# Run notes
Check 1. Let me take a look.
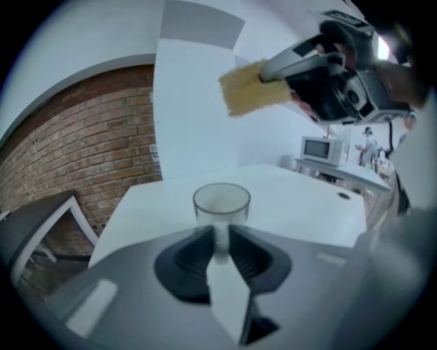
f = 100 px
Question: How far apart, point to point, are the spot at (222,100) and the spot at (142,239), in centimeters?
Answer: 59.2 centimeters

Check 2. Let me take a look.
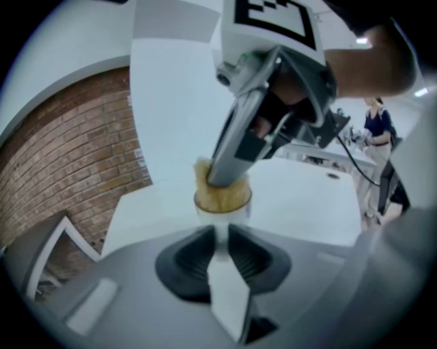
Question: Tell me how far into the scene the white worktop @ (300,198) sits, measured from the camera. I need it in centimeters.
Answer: 22.9 centimeters

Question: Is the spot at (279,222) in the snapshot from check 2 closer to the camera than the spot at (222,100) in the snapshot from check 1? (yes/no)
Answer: yes

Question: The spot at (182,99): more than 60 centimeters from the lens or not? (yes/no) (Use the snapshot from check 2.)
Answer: no

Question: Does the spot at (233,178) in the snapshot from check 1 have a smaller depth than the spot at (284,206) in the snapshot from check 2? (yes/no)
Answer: no

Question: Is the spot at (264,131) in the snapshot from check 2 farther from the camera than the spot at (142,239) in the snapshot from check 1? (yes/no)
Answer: no

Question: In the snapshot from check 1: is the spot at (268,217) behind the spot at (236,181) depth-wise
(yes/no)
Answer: no

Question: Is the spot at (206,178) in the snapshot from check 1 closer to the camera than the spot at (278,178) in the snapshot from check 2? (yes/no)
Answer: no

